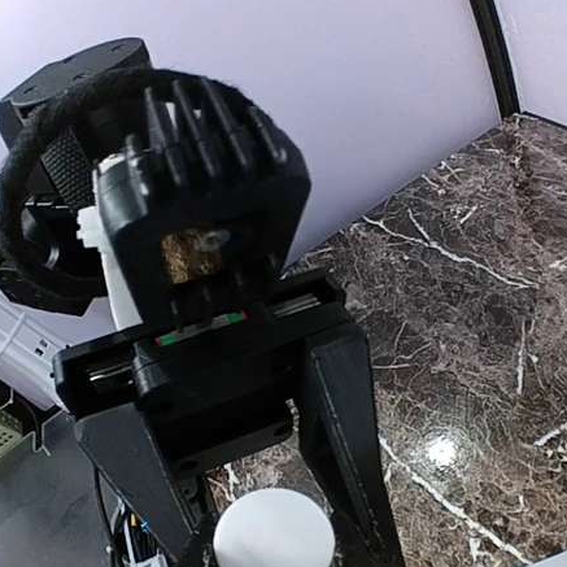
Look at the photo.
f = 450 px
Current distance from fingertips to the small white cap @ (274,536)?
1.9 centimetres from the fingertips.
